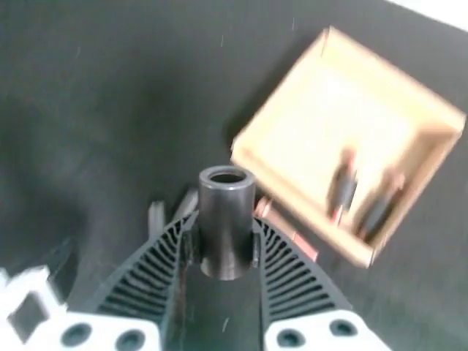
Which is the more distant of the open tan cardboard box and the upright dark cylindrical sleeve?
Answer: the open tan cardboard box
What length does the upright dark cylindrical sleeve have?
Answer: 2 inches
